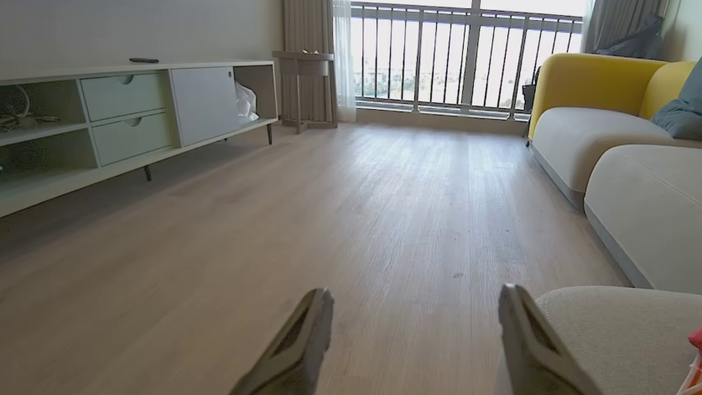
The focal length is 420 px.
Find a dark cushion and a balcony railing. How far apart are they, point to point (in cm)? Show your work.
Dark cushion: pixel (698, 117), depth ≈ 162.1 cm
Balcony railing: pixel (444, 59), depth ≈ 358.2 cm
Difference across the image ≈ 133.9 cm
Depth difference = 358.2 − 162.1 = 196.1 cm
Total distance = √(difference across the image² + depth difference²) = √(133.9² + 196.1²) = 237.5 cm
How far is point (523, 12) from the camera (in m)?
3.355
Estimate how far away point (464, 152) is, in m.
2.703
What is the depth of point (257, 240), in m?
1.377
